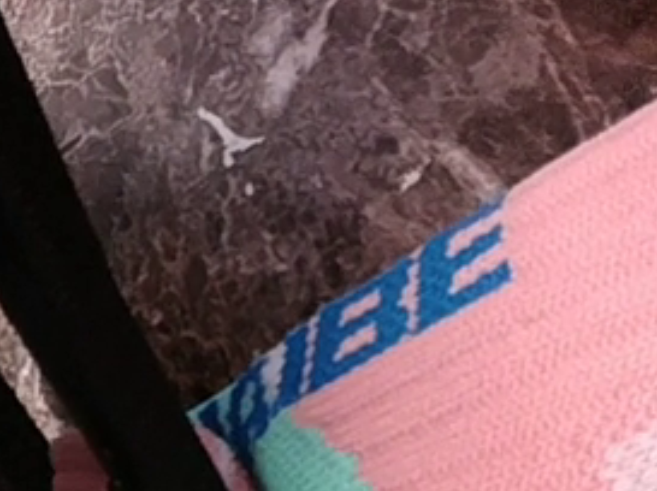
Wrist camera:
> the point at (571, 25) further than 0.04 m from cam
yes
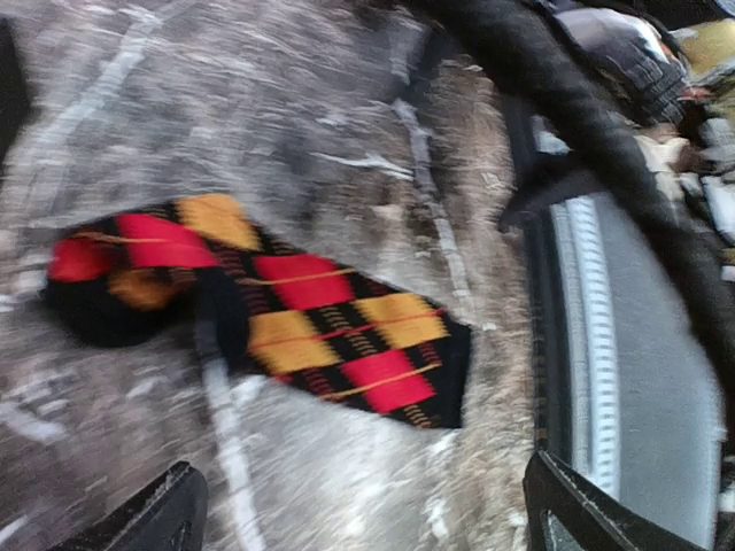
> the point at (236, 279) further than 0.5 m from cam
no
